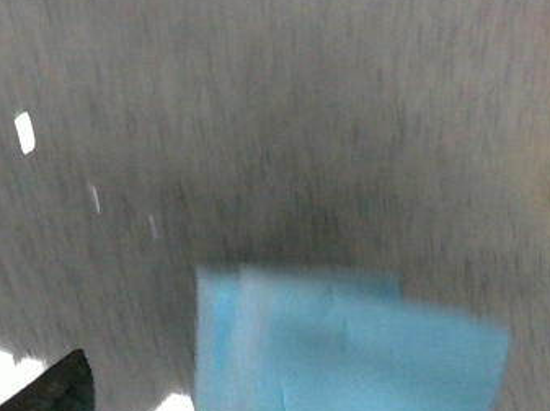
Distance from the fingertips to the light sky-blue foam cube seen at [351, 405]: 35 millimetres.
